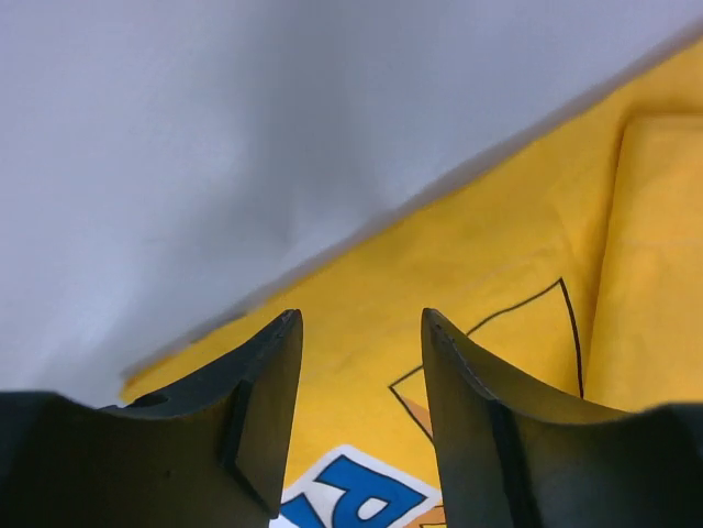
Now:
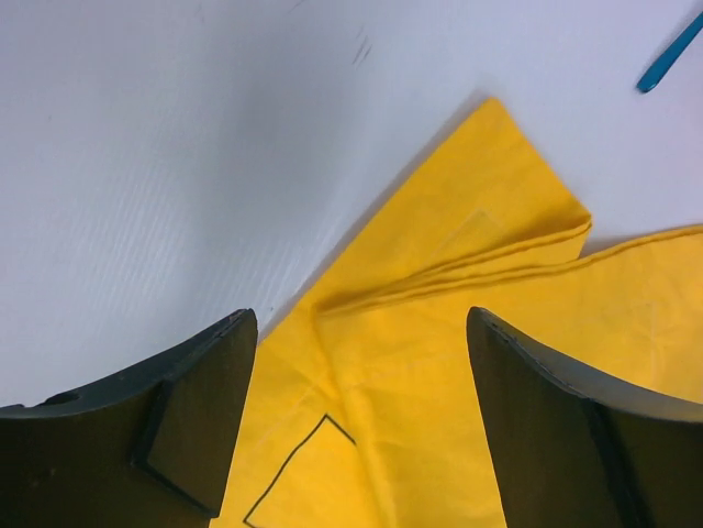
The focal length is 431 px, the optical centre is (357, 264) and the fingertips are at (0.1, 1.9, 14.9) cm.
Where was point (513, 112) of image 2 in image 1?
out of view
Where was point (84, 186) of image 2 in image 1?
out of view
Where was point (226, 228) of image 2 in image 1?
out of view
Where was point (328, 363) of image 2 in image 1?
[605, 207]
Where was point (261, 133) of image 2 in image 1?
out of view
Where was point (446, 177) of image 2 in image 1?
out of view
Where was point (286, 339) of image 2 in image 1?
[563, 153]
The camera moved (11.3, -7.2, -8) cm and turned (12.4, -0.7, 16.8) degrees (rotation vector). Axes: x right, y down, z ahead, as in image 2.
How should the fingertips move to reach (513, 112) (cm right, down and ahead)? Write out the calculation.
Same point in image 1: out of view, so can't triangulate
Depth by eye ≈ 23.8 cm
Right of the camera = (x - centre x) * depth / focal length = (513 - 357) * 23.8 / 431 = 8.6 cm
Down from the camera = (y - centre y) * depth / focal length = (112 - 264) * 23.8 / 431 = -8.4 cm
Offset = (right, down, depth) - fingertips = (8.6, -8.4, 23.8) - (0.1, 1.9, 14.9) = (8.5, -10.3, 8.9) cm
If I closed now, would that point be between the fingertips? no
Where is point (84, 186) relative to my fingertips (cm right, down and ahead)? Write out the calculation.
Same point in image 1: out of view, so can't triangulate
Depth by eye ≈ 21.1 cm
Right of the camera ≈ -13.6 cm
Down from the camera ≈ -3.9 cm
Offset = (right, down, depth) - fingertips = (-13.6, -3.9, 21.1) - (0.1, 1.9, 14.9) = (-13.7, -5.8, 6.2) cm
If I closed now, would that point be between the fingertips? no
